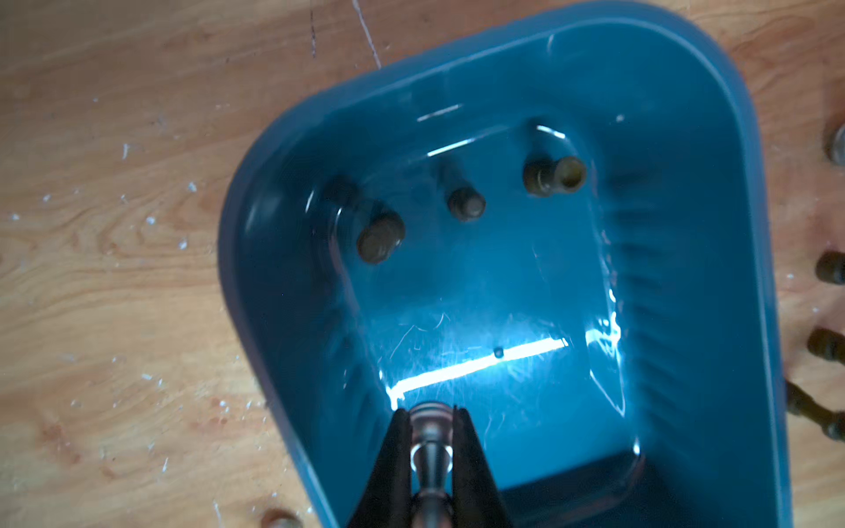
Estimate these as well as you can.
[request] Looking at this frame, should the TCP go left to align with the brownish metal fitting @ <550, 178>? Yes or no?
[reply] No
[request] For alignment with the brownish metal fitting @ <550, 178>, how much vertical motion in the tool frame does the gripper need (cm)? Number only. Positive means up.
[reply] 5.9
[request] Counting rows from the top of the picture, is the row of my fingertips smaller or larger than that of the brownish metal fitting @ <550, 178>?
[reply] Larger
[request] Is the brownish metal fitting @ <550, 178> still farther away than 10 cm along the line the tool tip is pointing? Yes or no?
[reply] No
